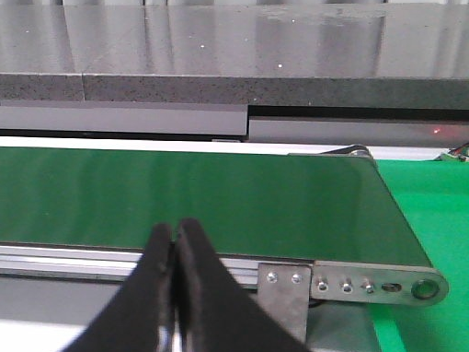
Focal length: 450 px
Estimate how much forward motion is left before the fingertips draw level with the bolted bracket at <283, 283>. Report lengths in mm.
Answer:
145 millimetres more.
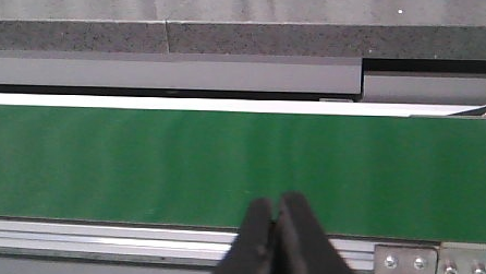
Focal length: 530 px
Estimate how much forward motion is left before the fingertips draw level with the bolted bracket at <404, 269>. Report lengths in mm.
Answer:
146 millimetres more.
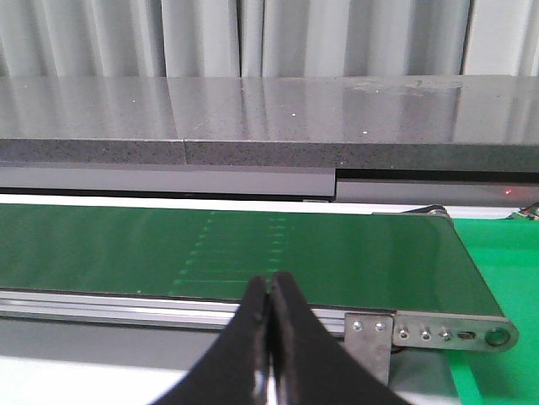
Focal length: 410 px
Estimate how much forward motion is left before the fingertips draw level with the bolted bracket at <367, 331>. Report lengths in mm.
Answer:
146 millimetres more.
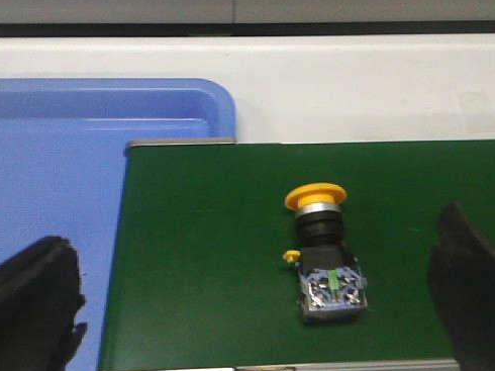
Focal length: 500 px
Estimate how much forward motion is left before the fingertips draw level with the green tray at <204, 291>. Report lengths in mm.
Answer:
151 millimetres more.
